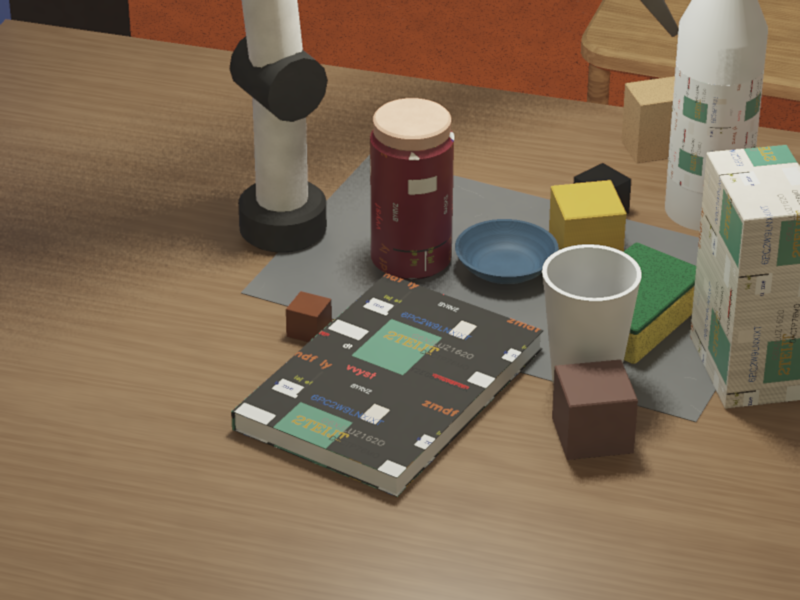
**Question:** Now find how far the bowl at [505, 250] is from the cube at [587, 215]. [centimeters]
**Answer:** 9 cm

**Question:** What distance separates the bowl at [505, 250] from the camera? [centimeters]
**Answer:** 207 cm

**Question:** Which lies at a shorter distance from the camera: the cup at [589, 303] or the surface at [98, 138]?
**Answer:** The cup at [589, 303]

